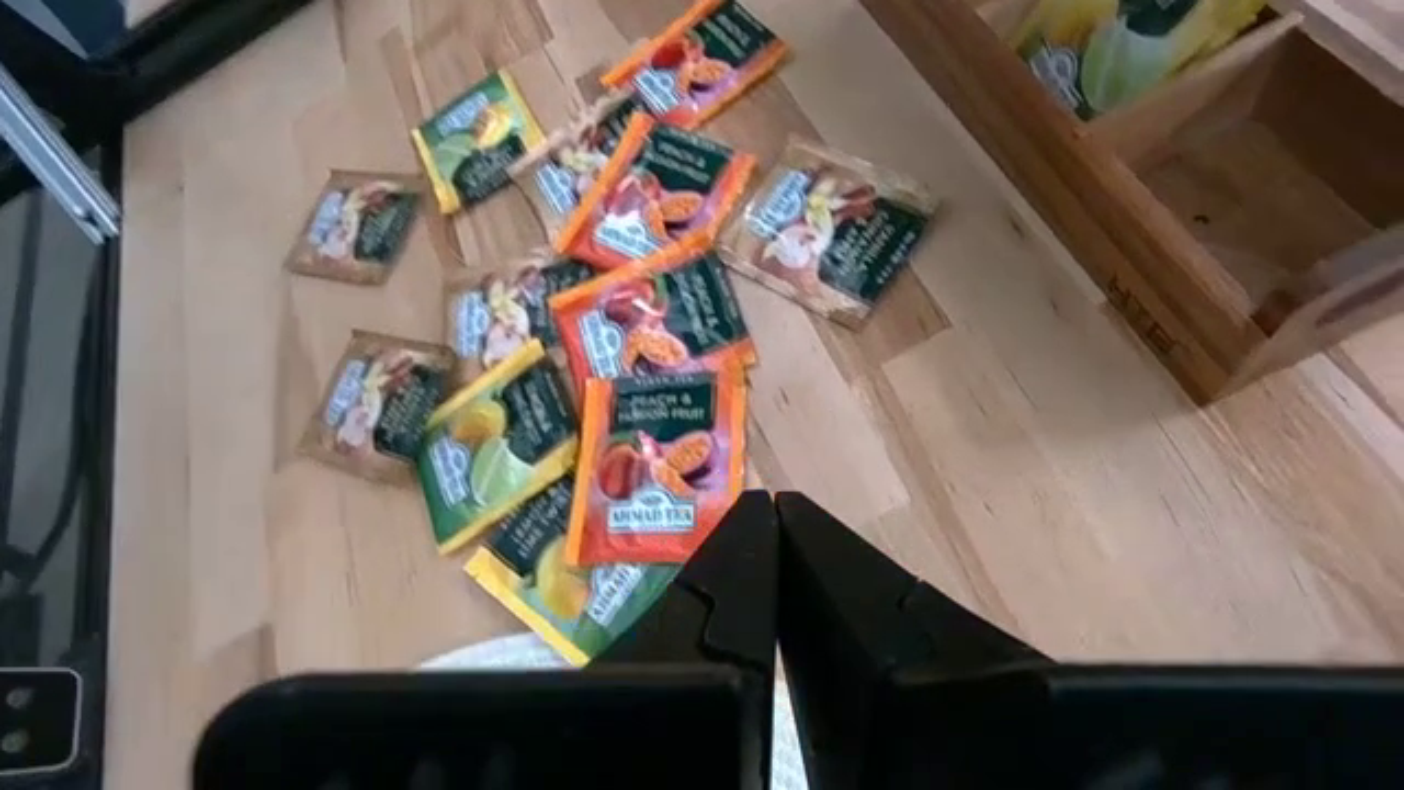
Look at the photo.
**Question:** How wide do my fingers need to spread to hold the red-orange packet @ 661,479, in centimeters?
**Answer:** Around 6.4cm across.

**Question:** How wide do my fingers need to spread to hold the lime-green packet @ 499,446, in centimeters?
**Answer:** Around 7.5cm across.

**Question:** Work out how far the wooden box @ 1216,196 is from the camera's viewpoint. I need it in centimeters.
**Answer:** Estimated at 23.4cm.

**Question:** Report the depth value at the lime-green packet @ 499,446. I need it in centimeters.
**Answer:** 29.5cm from the camera.

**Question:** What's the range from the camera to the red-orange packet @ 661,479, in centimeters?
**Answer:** I'd estimate 26.5cm.

